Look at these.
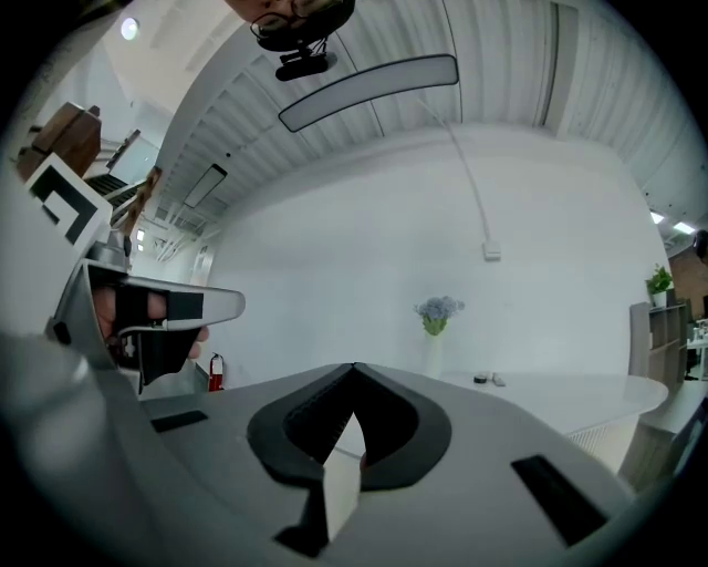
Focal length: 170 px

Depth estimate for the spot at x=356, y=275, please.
Roughly 0.977 meters.
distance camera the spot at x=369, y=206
About 1.085 meters from the camera.
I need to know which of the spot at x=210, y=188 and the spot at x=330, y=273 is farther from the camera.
The spot at x=210, y=188.
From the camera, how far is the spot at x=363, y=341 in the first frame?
It's about 0.850 meters away.
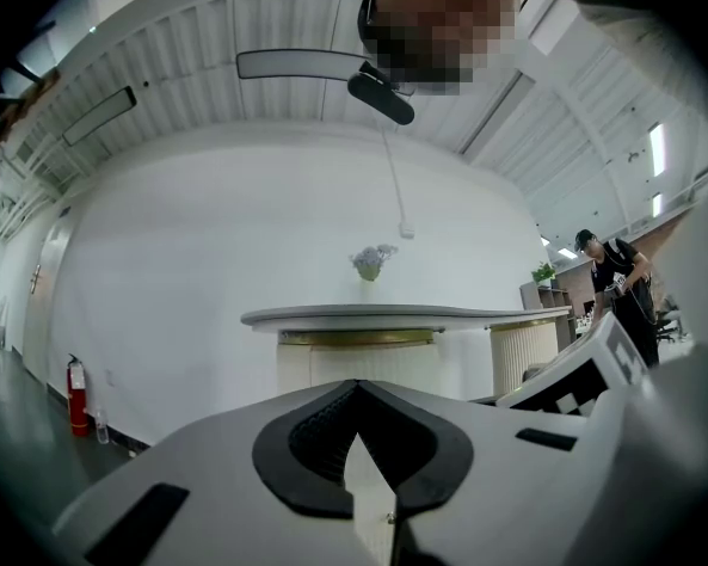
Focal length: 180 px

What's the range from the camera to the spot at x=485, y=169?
Maybe 1.689 meters.
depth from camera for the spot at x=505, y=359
That's 0.532 meters.
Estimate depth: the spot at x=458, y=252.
It's about 1.098 meters away.
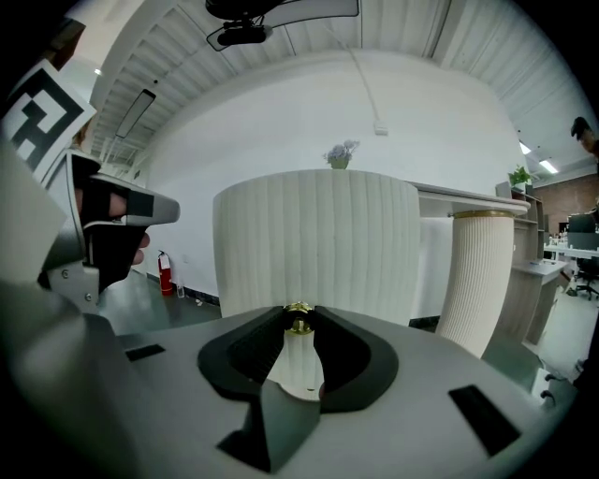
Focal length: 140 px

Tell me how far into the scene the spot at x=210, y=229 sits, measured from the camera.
It's 1.076 meters away.
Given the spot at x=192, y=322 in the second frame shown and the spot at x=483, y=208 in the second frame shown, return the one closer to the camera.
Looks like the spot at x=192, y=322 in the second frame shown.
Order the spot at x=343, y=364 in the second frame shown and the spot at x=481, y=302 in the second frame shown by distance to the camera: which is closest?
The spot at x=343, y=364 in the second frame shown, it seems.
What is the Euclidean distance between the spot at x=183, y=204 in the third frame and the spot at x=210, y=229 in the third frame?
They're about 0.505 meters apart.
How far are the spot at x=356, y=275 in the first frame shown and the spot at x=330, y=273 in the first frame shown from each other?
About 0.189 meters apart.
